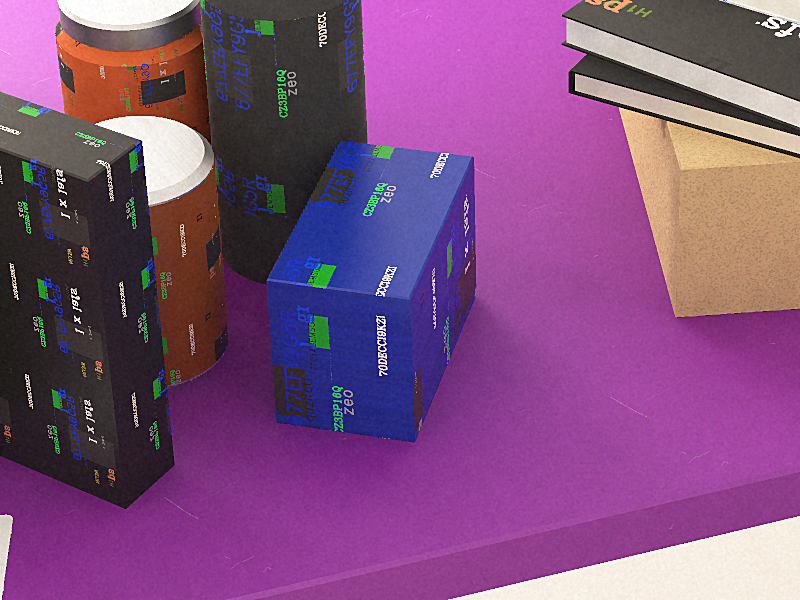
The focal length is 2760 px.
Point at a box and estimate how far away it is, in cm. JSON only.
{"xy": [373, 290], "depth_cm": 121.1}
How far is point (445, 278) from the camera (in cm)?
127.0
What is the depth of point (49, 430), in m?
1.222
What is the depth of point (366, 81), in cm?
151.0
